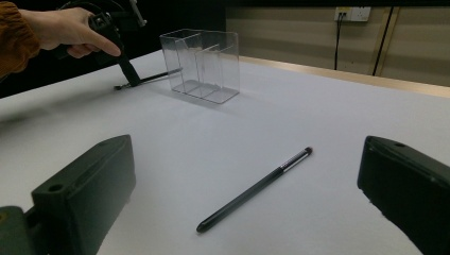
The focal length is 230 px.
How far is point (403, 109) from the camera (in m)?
0.32
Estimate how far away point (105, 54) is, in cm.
41.2
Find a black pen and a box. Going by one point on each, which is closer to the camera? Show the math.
Black pen: at (255, 190), depth ≈ 21.8 cm
Box: at (205, 64), depth ≈ 35.3 cm
Comparison: 21.8 < 35.3
Answer: black pen
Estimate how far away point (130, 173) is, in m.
0.08
